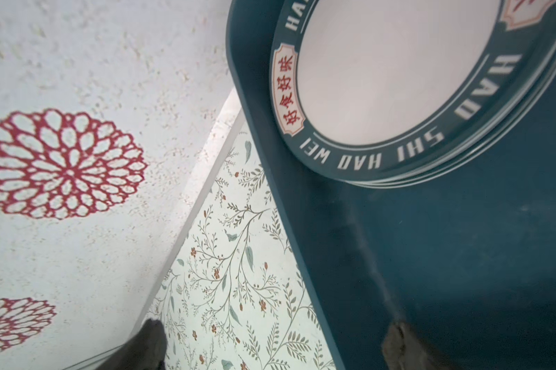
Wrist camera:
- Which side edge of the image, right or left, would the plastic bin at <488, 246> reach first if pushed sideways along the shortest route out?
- Right
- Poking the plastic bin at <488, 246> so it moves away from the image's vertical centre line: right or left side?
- Left
